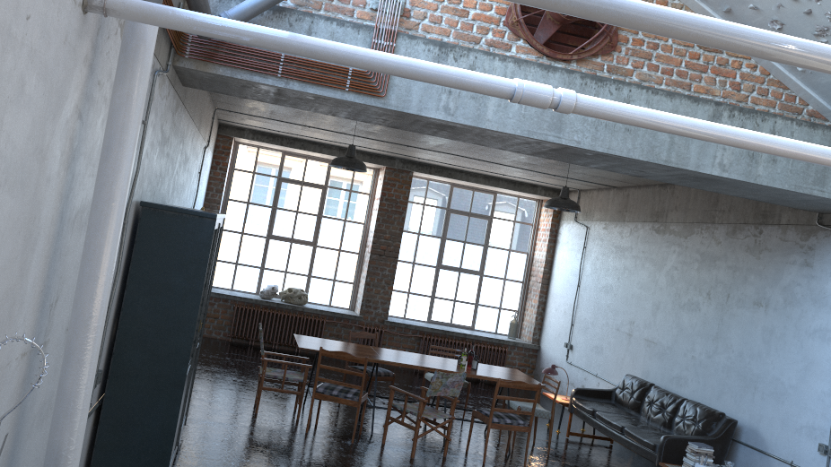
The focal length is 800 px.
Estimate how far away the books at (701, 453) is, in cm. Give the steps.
Endpoints: (685, 452), (713, 454)
Actual size: about 30.6 cm
Size in pixels = sqrt((713 - 685)^2 + (454 - 452)^2) = 28 px
Depth = focal length * actual size / size in pixels = 800 * 30.6 / 28 = 874.3 cm
